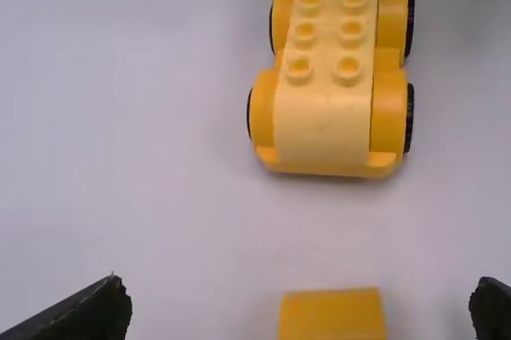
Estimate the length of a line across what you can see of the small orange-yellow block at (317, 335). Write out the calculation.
True span ≈ 3.1 cm
Opposite edges: (278, 335), (386, 335)
Span in pixels = 386 − 278 = 108 px
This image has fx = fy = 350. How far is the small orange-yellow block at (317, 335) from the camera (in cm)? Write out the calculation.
Distance = focal length × true span ÷ span in pixels = 350 × 3.1 ÷ 108 = 10.0 cm
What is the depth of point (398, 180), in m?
0.141
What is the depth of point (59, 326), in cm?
6.9
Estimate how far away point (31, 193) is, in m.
0.168
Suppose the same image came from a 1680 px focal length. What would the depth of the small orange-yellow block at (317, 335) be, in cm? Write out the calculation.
Distance = focal length × true span ÷ span in pixels = 1680 × 3.1 ÷ 108 = 48.2 cm
